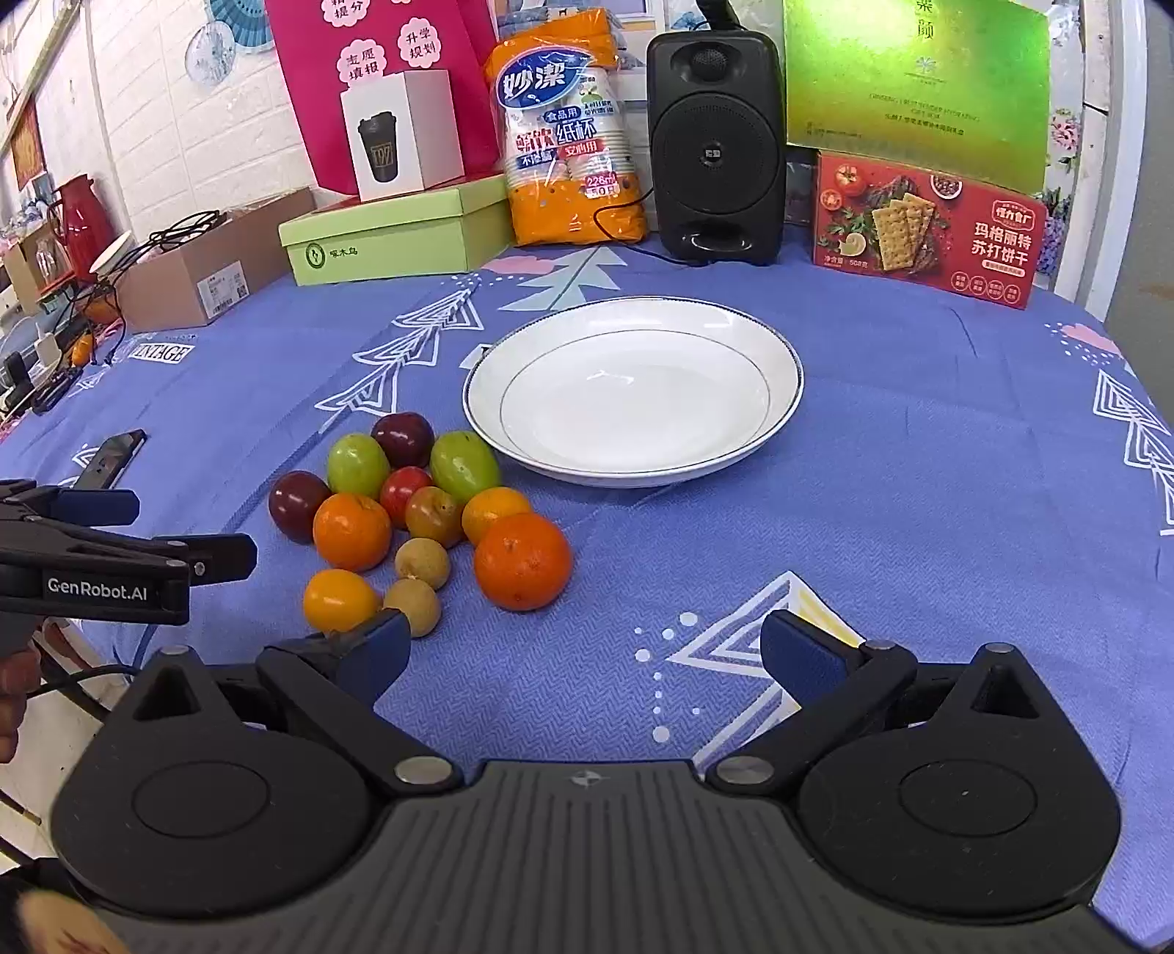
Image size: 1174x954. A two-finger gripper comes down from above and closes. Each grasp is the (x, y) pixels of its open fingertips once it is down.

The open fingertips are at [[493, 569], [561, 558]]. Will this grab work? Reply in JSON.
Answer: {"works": false, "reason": "too_narrow"}

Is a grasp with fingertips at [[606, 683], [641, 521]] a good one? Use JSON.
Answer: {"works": false, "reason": "misses"}

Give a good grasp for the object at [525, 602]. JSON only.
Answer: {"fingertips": [[457, 599], [597, 557]]}

